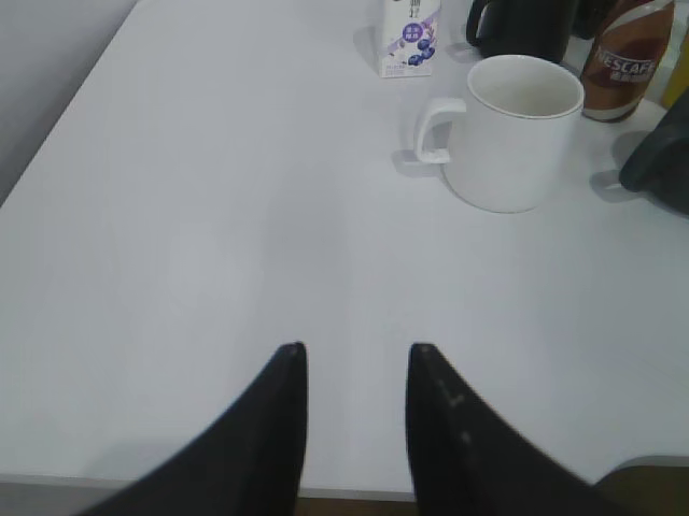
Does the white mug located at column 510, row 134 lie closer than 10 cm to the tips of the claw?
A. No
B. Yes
A
